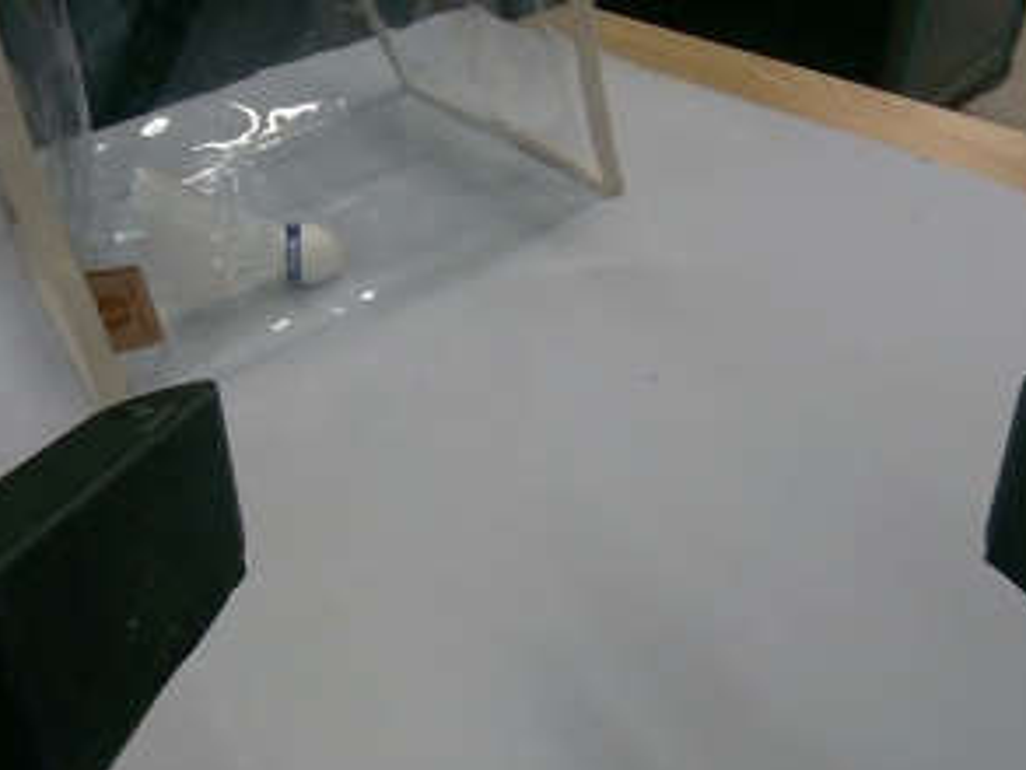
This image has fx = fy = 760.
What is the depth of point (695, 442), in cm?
25.6
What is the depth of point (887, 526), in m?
0.23
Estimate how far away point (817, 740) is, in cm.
18.4
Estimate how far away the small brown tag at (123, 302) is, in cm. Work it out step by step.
Actual size ≈ 2.9 cm
Opposite edges: (112, 272), (140, 347)
Apparent size = √((140 − 112)² + (347 − 272)²) = 80 px
Distance from the camera = focal length × actual size ÷ apparent size = 760 × 2.9 ÷ 80 = 27.6 cm
